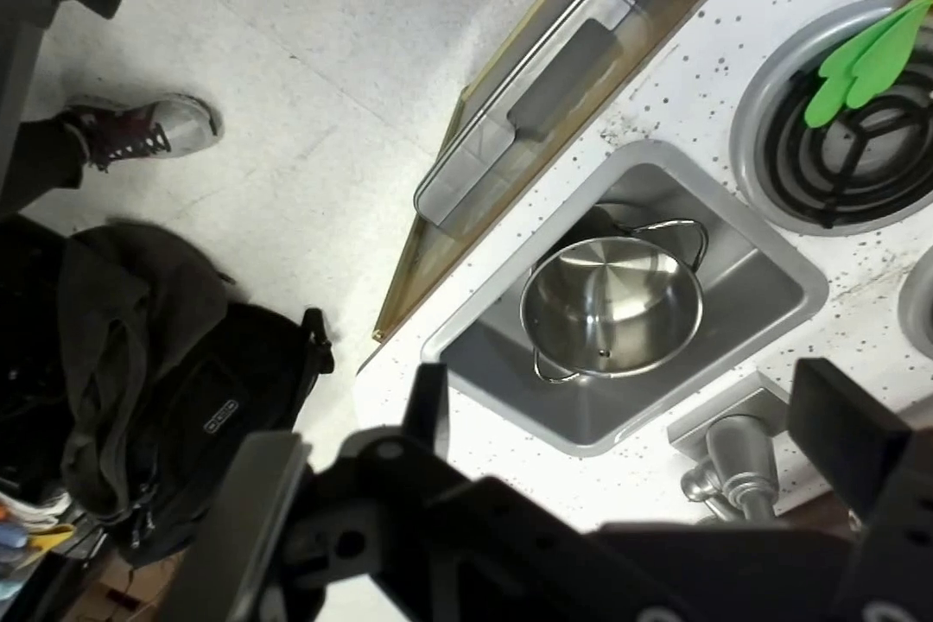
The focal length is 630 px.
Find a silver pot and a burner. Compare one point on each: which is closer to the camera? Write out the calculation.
Silver pot: at (612, 307), depth: about 52.6 cm
Burner: at (871, 147), depth: about 35.9 cm
Compare the depths: 35.9 < 52.6
Closer to the camera: burner
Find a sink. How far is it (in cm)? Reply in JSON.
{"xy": [741, 298], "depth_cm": 48.2}
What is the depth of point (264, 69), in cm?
94.4
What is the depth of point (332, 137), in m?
1.005
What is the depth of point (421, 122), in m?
0.978
